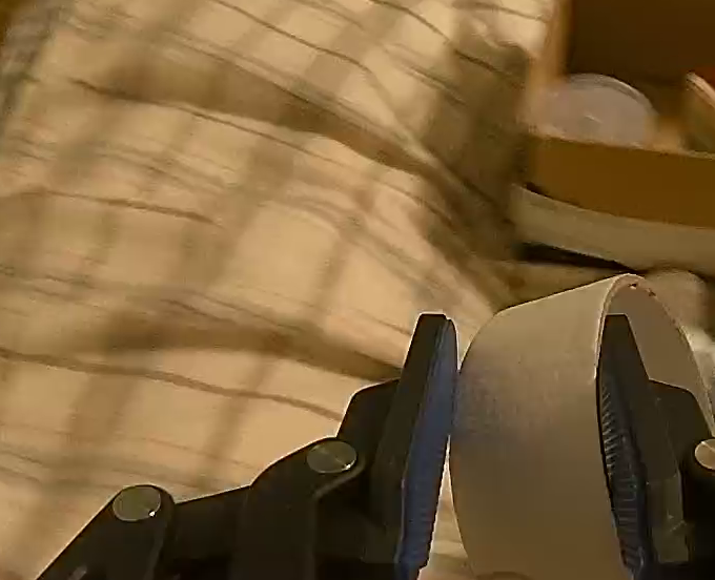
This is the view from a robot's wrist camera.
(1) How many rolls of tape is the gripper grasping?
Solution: The gripper is grasping one roll of tape.
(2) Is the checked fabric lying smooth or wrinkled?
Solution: Wrinkled, with folds
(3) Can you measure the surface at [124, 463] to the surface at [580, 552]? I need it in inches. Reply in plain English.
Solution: Roughly 6.0 in in a straight line.
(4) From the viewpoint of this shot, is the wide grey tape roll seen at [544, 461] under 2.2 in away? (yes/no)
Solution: No
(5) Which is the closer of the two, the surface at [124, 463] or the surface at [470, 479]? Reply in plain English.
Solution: It's the surface at [470, 479].
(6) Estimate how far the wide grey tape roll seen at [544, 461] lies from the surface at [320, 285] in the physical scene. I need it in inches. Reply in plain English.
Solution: About 6.7 in, straight-line.
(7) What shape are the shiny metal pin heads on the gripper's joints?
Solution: Round
